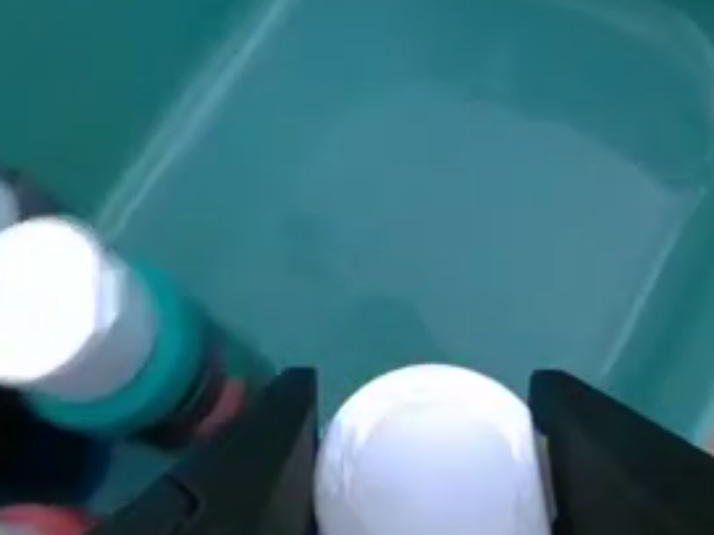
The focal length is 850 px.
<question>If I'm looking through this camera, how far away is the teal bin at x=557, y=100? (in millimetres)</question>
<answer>241</answer>
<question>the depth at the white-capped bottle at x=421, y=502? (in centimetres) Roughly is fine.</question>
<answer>9</answer>
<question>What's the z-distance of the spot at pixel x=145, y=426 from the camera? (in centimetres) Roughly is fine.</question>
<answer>15</answer>
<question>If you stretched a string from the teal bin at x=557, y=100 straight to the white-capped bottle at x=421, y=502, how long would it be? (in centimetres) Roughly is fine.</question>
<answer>18</answer>
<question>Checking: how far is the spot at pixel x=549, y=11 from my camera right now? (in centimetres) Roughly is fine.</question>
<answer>25</answer>
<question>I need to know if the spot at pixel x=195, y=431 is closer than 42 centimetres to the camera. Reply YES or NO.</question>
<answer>YES.</answer>
